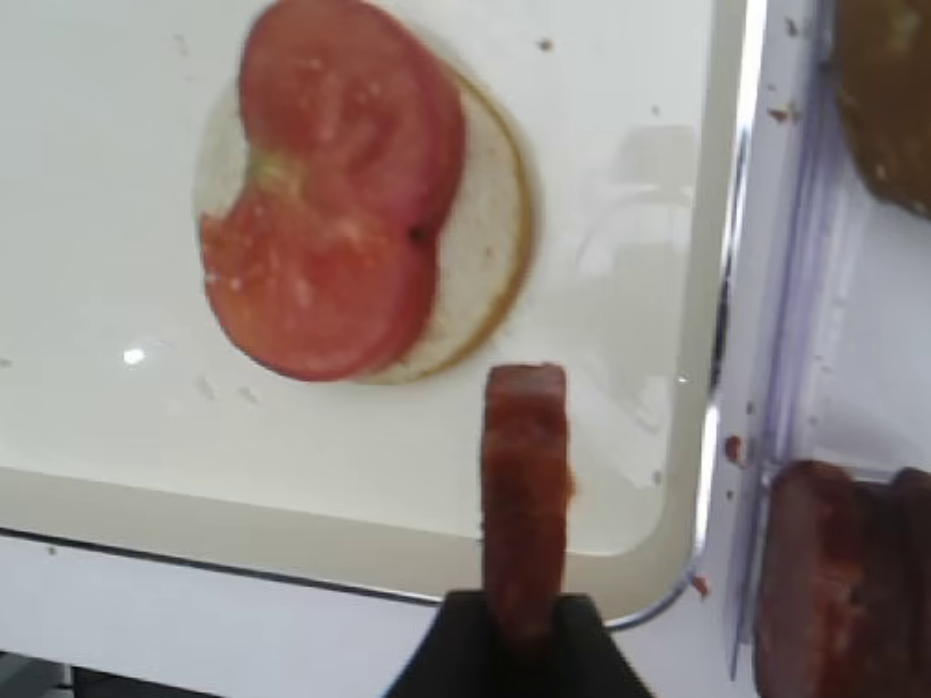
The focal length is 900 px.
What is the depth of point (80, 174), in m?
0.25
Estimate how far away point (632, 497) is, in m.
0.25
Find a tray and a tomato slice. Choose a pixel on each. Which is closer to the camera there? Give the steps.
Tray: pixel (99, 417), depth ≈ 27.5 cm
Tomato slice: pixel (324, 297), depth ≈ 22.5 cm
Comparison: 22.5 < 27.5
Closer to the camera: tomato slice
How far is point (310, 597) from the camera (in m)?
0.28
